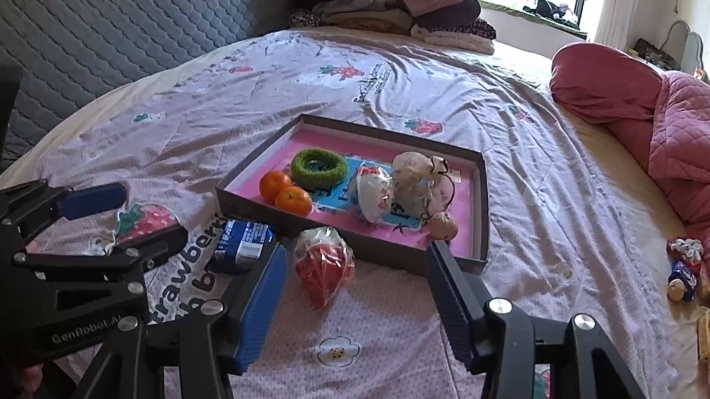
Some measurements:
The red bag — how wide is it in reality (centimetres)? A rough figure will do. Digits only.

5

